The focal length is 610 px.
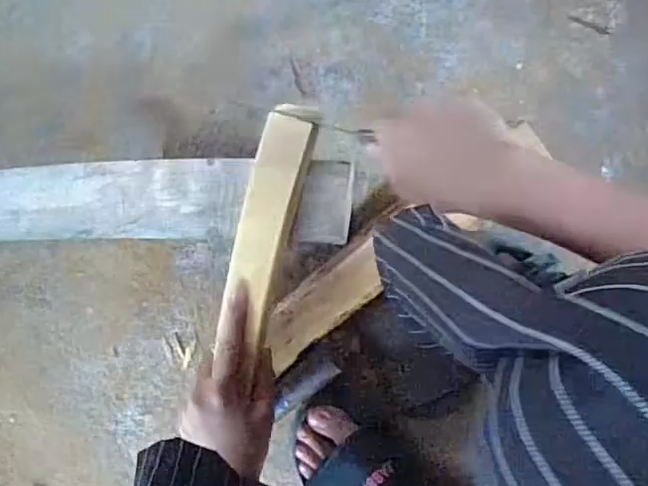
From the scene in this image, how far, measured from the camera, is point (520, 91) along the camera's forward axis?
517mm

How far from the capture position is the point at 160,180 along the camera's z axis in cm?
51.6

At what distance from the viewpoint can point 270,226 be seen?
0.48 m

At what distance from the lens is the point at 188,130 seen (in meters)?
0.56

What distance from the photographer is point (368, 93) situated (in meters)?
0.53

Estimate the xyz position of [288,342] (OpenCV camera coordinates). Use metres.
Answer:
(-0.032, 0.086, 0.539)

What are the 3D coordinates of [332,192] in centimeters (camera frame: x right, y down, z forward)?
(0.5, -4.0, 49.0)

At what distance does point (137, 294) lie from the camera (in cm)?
58.5

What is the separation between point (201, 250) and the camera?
57.0 centimetres

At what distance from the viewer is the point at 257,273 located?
1.601 feet

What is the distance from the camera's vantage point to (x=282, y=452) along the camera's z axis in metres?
0.57
